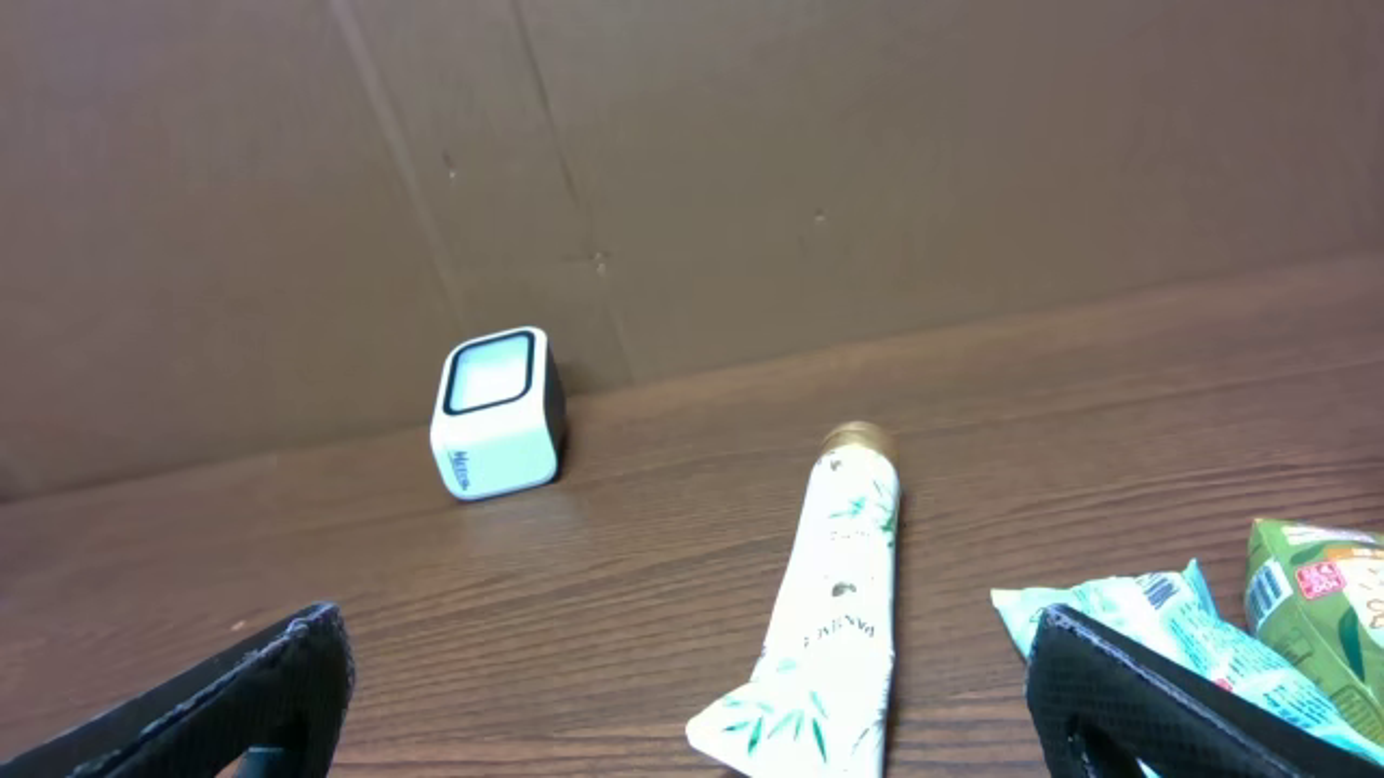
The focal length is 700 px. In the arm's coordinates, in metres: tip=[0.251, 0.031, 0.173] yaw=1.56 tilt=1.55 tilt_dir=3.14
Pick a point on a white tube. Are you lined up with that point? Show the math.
White tube: at (794, 725)
Where the gripper would land, going straight down: below the image
Error right in the image: about 0.001 m
Error up in the image: about 0.108 m
Image right, in the arm's axes = (cos(yaw), sin(yaw)) = (cos(1.56), sin(1.56)) = (0.011, 1.000)
Image up, in the arm's axes = (-sin(yaw), cos(yaw)) = (-1.000, 0.011)
Move = error right * image right + error up * image up = 0.001 * (0.011, 1.000) + 0.108 * (-1.000, 0.011) = (-0.108, 0.002) m
Goal = tip + move = (0.251, 0.031) + (-0.108, 0.002) = (0.143, 0.033) m
Distance to move = sqrt((-0.108)^2 + 0.002^2) = 0.108 m
Lined up (within 0.02 m)? 0.108 >= 0.02, so no
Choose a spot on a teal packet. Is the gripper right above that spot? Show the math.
Teal packet: at (1155, 606)
Where the gripper would land, going straight down: below the image
Error right in the image: about 0.148 m
Error up in the image: about 0.140 m
Image right, in the arm's axes = (cos(yaw), sin(yaw)) = (cos(1.56), sin(1.56)) = (0.011, 1.000)
Image up, in the arm's axes = (-sin(yaw), cos(yaw)) = (-1.000, 0.011)
Move = error right * image right + error up * image up = 0.148 * (0.011, 1.000) + 0.140 * (-1.000, 0.011) = (-0.138, 0.150) m
Goal = tip + move = (0.251, 0.031) + (-0.138, 0.150) = (0.113, 0.181) m
Distance to move = sqrt((-0.138)^2 + 0.150^2) = 0.204 m
Lined up (within 0.02 m)? 0.204 >= 0.02, so no
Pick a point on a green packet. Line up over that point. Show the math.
Green packet: at (1313, 591)
Where the gripper would land, going straight down: below the image
Error right in the image: about 0.186 m
Error up in the image: about 0.116 m
Image right, in the arm's axes = (cos(yaw), sin(yaw)) = (cos(1.56), sin(1.56)) = (0.011, 1.000)
Image up, in the arm's axes = (-sin(yaw), cos(yaw)) = (-1.000, 0.011)
Move = error right * image right + error up * image up = 0.186 * (0.011, 1.000) + 0.116 * (-1.000, 0.011) = (-0.114, 0.187) m
Goal = tip + move = (0.251, 0.031) + (-0.114, 0.187) = (0.137, 0.218) m
Distance to move = sqrt((-0.114)^2 + 0.187^2) = 0.219 m
Lined up before moving (within 0.02 m)? 0.219 >= 0.02, so no
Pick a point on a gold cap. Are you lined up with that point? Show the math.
Gold cap: at (857, 433)
Where the gripper would land, going straight down: below the image
Error right in the image: about 0.062 m
Error up in the image: about 0.283 m
Image right, in the arm's axes = (cos(yaw), sin(yaw)) = (cos(1.56), sin(1.56)) = (0.011, 1.000)
Image up, in the arm's axes = (-sin(yaw), cos(yaw)) = (-1.000, 0.011)
Move = error right * image right + error up * image up = 0.062 * (0.011, 1.000) + 0.283 * (-1.000, 0.011) = (-0.282, 0.065) m
Goal = tip + move = (0.251, 0.031) + (-0.282, 0.065) = (-0.031, 0.096) m
Distance to move = sqrt((-0.282)^2 + 0.065^2) = 0.289 m
Lined up (within 0.02 m)? 0.289 >= 0.02, so no
